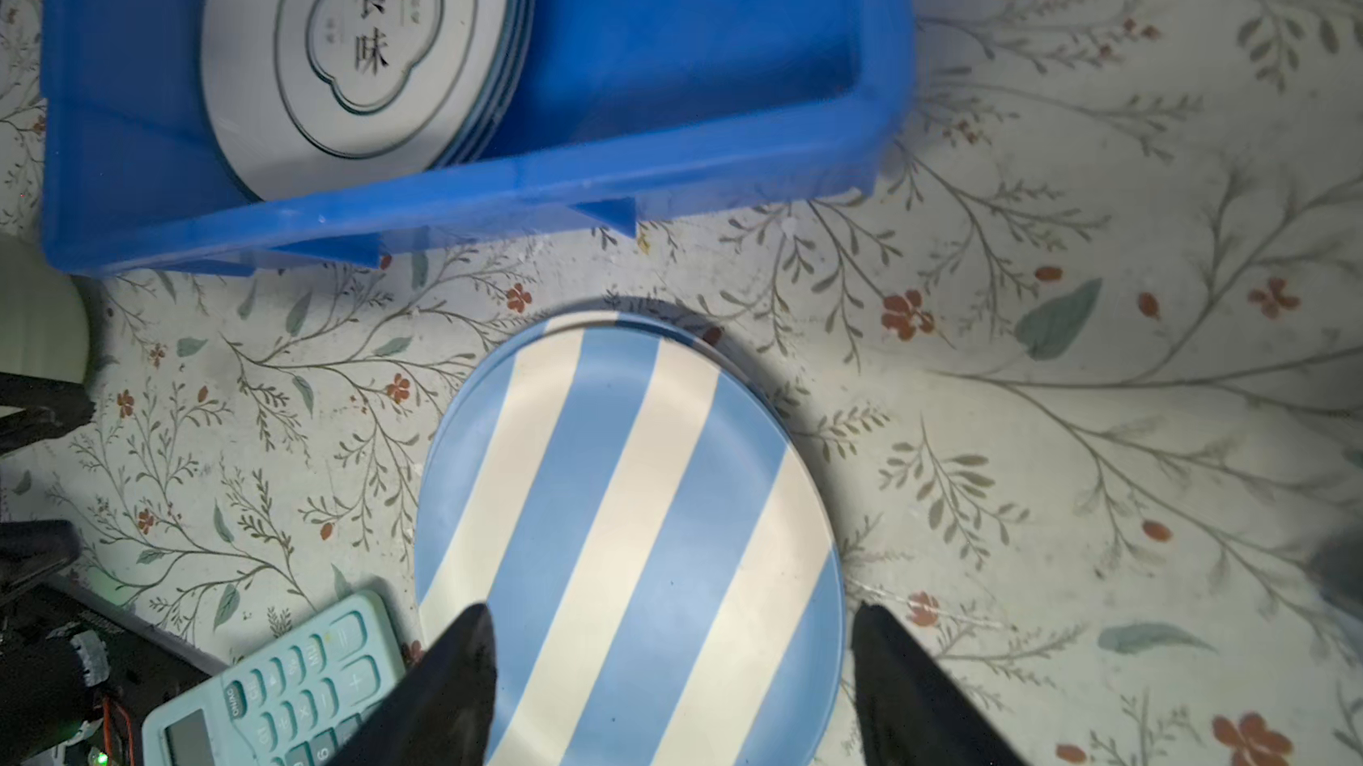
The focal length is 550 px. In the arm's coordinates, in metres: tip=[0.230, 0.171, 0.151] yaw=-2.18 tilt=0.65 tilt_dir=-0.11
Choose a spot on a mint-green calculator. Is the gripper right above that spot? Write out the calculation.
Mint-green calculator: pixel (239, 739)
Spot straight below the gripper: (783, 492)
Offset right in the image ≈ -0.289 m
Offset up in the image ≈ -0.137 m
Image right, in the arm's axes = (cos(yaw), sin(yaw)) = (cos(-2.18), sin(-2.18)) = (-0.572, -0.820)
Image up, in the arm's axes = (-sin(yaw), cos(yaw)) = (0.820, -0.572)
Move = offset right · image right + offset up · image up = -0.289 · (-0.572, -0.820) + (-0.137) · (0.820, -0.572) = (0.053, 0.315) m
New position = tip + move = (0.230, 0.171) + (0.053, 0.315) = (0.283, 0.486) m
Length of the move = √(0.053² + 0.315²) = 0.319 m
Lined up (within 0.02 m)? 0.319 ≥ 0.02, so no
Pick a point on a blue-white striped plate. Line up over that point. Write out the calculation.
Blue-white striped plate: pixel (622, 510)
Spot straight below the gripper: (783, 492)
Offset right in the image ≈ -0.074 m
Offset up in the image ≈ -0.013 m
Image right, in the arm's axes = (cos(yaw), sin(yaw)) = (cos(-2.18), sin(-2.18)) = (-0.572, -0.820)
Image up, in the arm's axes = (-sin(yaw), cos(yaw)) = (0.820, -0.572)
Move = offset right · image right + offset up · image up = -0.074 · (-0.572, -0.820) + (-0.013) · (0.820, -0.572) = (0.032, 0.068) m
New position = tip + move = (0.230, 0.171) + (0.032, 0.068) = (0.262, 0.239) m
Length of the move = √(0.032² + 0.068²) = 0.075 m
Lined up before the move (within 0.02 m)? 0.075 ≥ 0.02, so no
